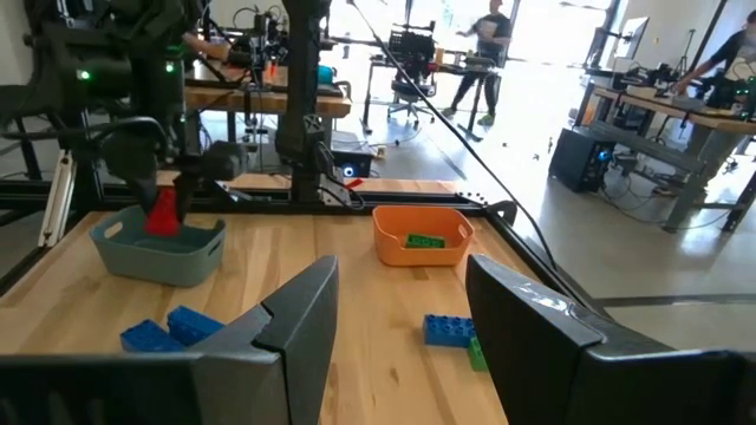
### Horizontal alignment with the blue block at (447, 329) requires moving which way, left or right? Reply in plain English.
With respect to the fingers, the blue block at (447, 329) is located on the right.

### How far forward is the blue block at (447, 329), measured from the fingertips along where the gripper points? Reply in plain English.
Ignoring sideways offset, the blue block at (447, 329) is ahead of the fingertips along the gripper's axis by 28.4 centimeters.

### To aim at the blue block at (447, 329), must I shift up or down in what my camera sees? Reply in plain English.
Pointing the TCP at the blue block at (447, 329) means moving it in the image down.

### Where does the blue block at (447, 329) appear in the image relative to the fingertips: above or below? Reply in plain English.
In the image, the blue block at (447, 329) is below the fingertips.

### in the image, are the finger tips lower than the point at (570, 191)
Yes.

